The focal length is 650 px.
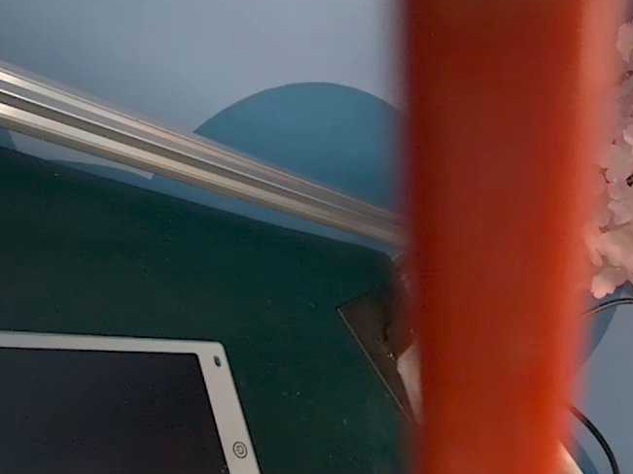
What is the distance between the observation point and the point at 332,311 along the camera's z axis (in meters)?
0.71

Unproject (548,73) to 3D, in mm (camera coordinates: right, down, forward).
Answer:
(17, -11, 44)

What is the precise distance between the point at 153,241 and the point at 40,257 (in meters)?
0.10

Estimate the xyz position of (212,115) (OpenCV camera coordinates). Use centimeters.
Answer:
(-8.3, -9.9, 58.9)

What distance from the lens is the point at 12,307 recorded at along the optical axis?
0.48 metres

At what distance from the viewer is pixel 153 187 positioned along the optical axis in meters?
0.63

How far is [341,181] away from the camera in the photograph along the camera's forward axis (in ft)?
2.32

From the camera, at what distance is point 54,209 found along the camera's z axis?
551 mm

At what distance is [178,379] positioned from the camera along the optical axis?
1.760 feet

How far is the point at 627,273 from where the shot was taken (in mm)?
541

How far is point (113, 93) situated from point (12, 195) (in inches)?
3.76

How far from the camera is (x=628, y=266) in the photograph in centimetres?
53.3

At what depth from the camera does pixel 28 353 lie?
0.47 m

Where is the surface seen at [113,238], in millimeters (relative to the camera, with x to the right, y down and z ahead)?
(-151, -3, 573)

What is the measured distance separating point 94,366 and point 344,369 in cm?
25.0
